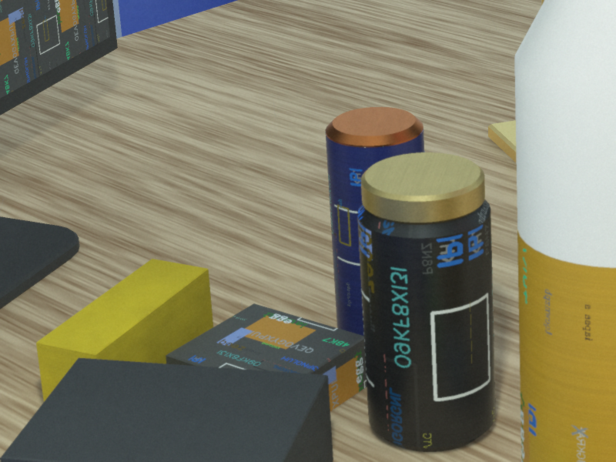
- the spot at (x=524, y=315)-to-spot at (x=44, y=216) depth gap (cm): 44.6
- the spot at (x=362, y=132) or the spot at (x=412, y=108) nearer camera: spot at (x=362, y=132)
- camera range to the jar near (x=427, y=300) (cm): 92.2
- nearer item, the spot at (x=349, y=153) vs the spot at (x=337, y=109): spot at (x=349, y=153)
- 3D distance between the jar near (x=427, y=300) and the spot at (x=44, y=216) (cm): 42.9
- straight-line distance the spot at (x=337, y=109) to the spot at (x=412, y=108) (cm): 5.7
